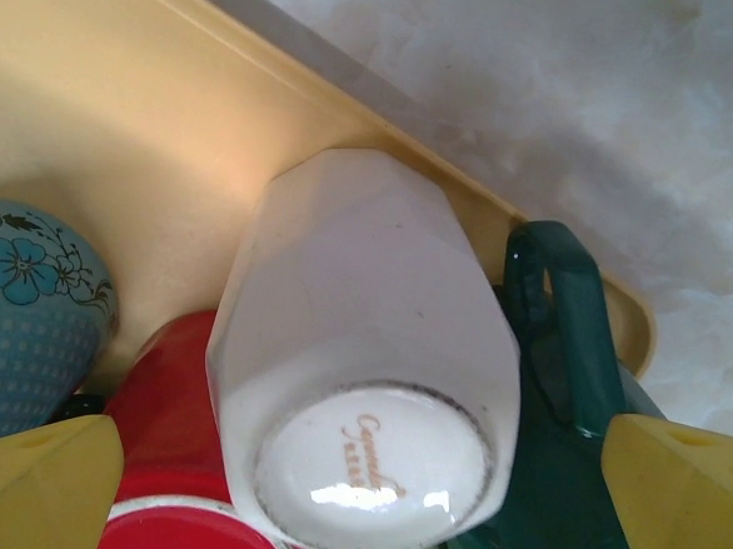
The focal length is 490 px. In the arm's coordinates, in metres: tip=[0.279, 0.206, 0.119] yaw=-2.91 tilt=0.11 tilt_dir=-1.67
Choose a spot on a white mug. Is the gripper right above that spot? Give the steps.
White mug: pixel (364, 352)
Going straight down, the gripper lands at: (363, 440)
Offset right in the picture ≈ 0.001 m
Offset up in the picture ≈ 0.020 m
Picture right, in the arm's axes = (cos(yaw), sin(yaw)) = (cos(-2.91), sin(-2.91)) = (-0.973, -0.230)
Picture up, in the arm's axes = (-sin(yaw), cos(yaw)) = (0.230, -0.973)
Move = offset right × picture right + offset up × picture up = 0.001 × (-0.973, -0.230) + 0.020 × (0.230, -0.973) = (0.004, -0.020) m
Goal = tip + move = (0.279, 0.206) + (0.004, -0.020) = (0.283, 0.186) m
Length of the move = √(0.004² + (-0.020)²) = 0.02040 m
Lined up (within 0.02 m)? 0.02040 ≥ 0.02, so no
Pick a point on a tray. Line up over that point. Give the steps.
Tray: pixel (125, 110)
Going straight down, the gripper lands at: (363, 440)
Offset right in the picture ≈ -0.078 m
Offset up in the picture ≈ 0.054 m
Picture right, in the arm's axes = (cos(yaw), sin(yaw)) = (cos(-2.91), sin(-2.91)) = (-0.973, -0.230)
Picture up, in the arm's axes = (-sin(yaw), cos(yaw)) = (0.230, -0.973)
Move = offset right × picture right + offset up × picture up = -0.078 × (-0.973, -0.230) + 0.054 × (0.230, -0.973) = (0.088, -0.035) m
Goal = tip + move = (0.279, 0.206) + (0.088, -0.035) = (0.367, 0.171) m
Length of the move = √(0.088² + (-0.035)²) = 0.095 m
Lined up before moving (within 0.02 m)? 0.095 ≥ 0.02, so no
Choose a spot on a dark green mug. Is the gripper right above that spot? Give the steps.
Dark green mug: pixel (576, 383)
Going straight down, the gripper lands at: (363, 440)
Offset right in the picture ≈ 0.060 m
Offset up in the picture ≈ -0.013 m (measured parallel to the ground, though from here the point appears above the landing spot)
Picture right, in the arm's axes = (cos(yaw), sin(yaw)) = (cos(-2.91), sin(-2.91)) = (-0.973, -0.230)
Picture up, in the arm's axes = (-sin(yaw), cos(yaw)) = (0.230, -0.973)
Move = offset right × picture right + offset up × picture up = 0.060 × (-0.973, -0.230) + (-0.013) × (0.230, -0.973) = (-0.061, -0.001) m
Goal = tip + move = (0.279, 0.206) + (-0.061, -0.001) = (0.218, 0.205) m
Length of the move = √((-0.061)² + (-0.001)²) = 0.061 m
Lined up (within 0.02 m)? 0.061 ≥ 0.02, so no
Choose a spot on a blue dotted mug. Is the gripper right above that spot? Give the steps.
Blue dotted mug: pixel (39, 304)
Going straight down, the gripper lands at: (363, 440)
Offset right in the picture ≈ -0.098 m
Offset up in the picture ≈ -0.003 m
Picture right, in the arm's axes = (cos(yaw), sin(yaw)) = (cos(-2.91), sin(-2.91)) = (-0.973, -0.230)
Picture up, in the arm's axes = (-sin(yaw), cos(yaw)) = (0.230, -0.973)
Move = offset right × picture right + offset up × picture up = -0.098 × (-0.973, -0.230) + (-0.003) × (0.230, -0.973) = (0.095, 0.025) m
Goal = tip + move = (0.279, 0.206) + (0.095, 0.025) = (0.374, 0.231) m
Length of the move = √(0.095² + 0.025²) = 0.098 m
Lined up (within 0.02 m)? 0.098 ≥ 0.02, so no
